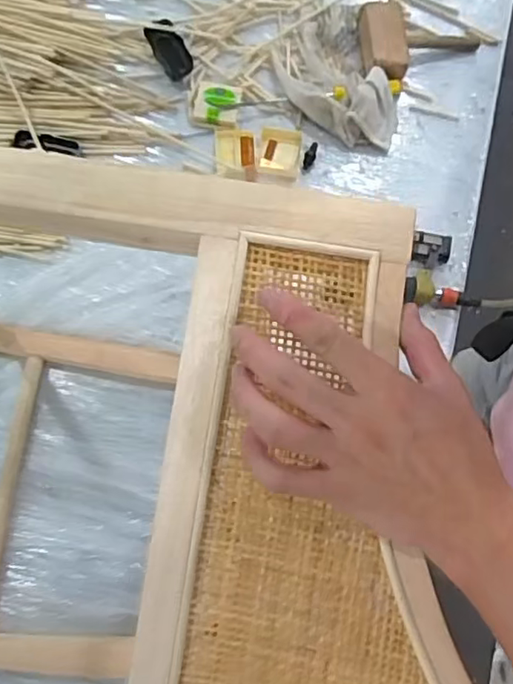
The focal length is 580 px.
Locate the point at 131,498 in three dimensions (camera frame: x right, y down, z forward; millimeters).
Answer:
(-180, 227, 820)

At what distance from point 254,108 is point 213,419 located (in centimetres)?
81.5

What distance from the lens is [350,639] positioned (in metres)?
0.327

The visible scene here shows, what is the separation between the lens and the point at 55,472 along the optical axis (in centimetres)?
83.9

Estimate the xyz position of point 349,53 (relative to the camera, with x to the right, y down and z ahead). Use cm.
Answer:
(16.0, -48.1, 106.5)

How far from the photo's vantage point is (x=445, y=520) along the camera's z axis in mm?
302

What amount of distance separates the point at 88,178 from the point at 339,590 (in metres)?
0.302

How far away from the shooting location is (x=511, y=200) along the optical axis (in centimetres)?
156.8

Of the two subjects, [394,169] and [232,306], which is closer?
[232,306]

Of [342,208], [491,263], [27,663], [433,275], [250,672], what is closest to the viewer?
[250,672]

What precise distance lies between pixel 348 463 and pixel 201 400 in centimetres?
10.3

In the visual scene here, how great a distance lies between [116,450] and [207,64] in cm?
68.8

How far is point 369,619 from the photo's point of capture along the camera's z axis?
1.076 ft

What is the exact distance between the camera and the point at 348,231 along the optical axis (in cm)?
37.5

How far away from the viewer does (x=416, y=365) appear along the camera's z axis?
349 mm

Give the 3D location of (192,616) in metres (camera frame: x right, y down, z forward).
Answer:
(-0.040, 0.168, 0.337)

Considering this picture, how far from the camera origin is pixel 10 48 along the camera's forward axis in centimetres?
105.5

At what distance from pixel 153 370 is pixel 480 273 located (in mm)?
966

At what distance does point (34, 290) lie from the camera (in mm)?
941

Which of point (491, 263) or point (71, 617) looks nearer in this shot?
point (71, 617)

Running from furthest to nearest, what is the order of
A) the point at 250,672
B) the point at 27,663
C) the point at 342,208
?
1. the point at 27,663
2. the point at 342,208
3. the point at 250,672

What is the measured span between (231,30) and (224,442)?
0.967m
